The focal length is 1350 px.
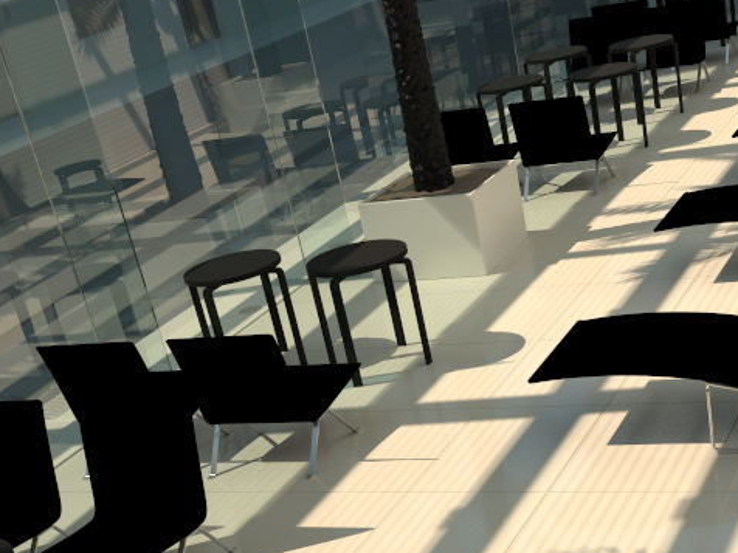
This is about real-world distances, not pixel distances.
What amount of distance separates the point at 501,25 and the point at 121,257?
821 cm

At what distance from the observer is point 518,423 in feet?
26.1

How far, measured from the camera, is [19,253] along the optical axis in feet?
29.1

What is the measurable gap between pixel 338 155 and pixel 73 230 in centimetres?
387

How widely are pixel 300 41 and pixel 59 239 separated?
2975 mm

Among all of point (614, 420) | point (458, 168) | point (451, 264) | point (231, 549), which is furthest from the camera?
point (458, 168)

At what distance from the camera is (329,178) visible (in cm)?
1157

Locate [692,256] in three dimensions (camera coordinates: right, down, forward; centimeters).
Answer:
(242, -16, 1036)

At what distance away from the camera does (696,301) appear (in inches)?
369

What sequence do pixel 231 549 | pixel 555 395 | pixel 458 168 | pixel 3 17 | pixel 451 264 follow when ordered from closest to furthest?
pixel 231 549 < pixel 555 395 < pixel 3 17 < pixel 451 264 < pixel 458 168

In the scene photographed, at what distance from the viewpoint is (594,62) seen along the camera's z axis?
17186 millimetres

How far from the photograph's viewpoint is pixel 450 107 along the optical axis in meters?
14.0

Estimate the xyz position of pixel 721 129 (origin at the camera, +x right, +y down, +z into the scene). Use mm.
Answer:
(3565, -1461, 14206)

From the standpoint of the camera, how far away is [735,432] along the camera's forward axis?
283 inches

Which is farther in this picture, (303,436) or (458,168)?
(458,168)

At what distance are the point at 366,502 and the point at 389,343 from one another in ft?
8.73

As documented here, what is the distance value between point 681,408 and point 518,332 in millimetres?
2038

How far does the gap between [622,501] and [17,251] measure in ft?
13.8

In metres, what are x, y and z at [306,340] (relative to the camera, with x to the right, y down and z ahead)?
(-0.47, 0.47, 10.38)

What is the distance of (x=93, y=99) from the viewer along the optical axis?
9.68 m

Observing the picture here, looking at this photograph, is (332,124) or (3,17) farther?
(332,124)

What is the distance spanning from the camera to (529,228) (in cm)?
1209

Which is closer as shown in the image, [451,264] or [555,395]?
[555,395]
